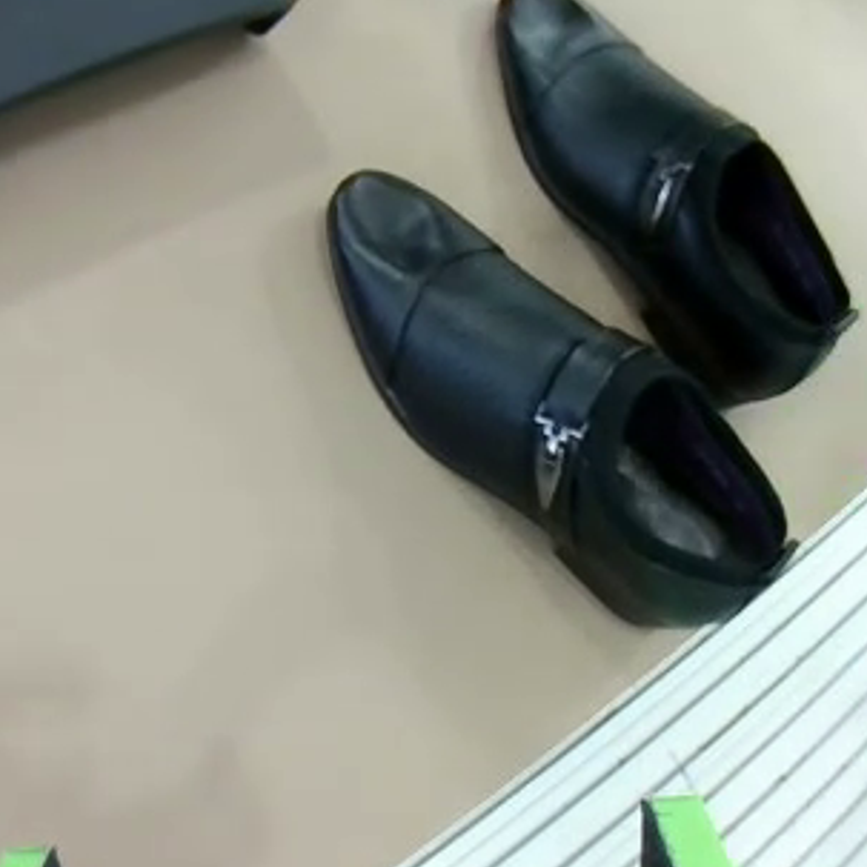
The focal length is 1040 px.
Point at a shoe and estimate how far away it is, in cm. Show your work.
Location: (530, 396)
Endpoints: (328, 217), (760, 587)
Span in pixels = √((760 - 328)² + (587 - 217)²) = 569 px
True span ≈ 26.1 cm
Depth = focal length · true span / span in pixels = 1040 · 26.1 / 569 = 47.7 cm
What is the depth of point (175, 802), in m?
0.438
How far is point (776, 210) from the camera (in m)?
0.485
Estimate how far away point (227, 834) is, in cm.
44.2
